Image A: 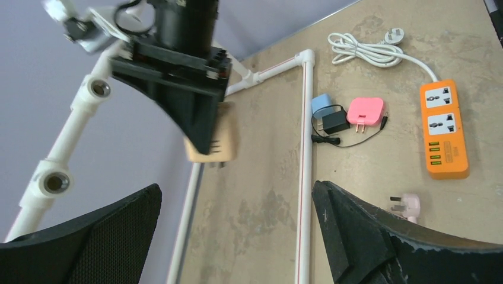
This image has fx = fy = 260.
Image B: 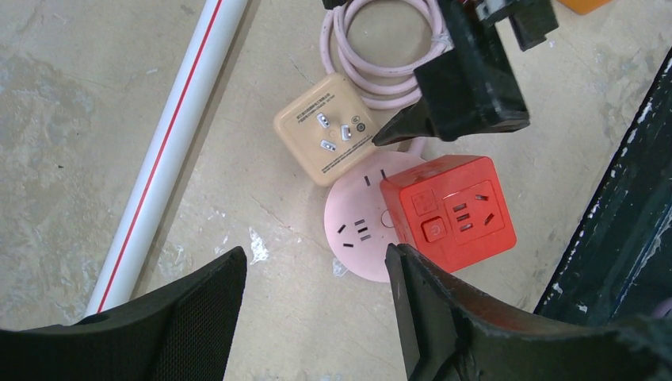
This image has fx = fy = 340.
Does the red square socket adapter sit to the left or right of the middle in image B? right
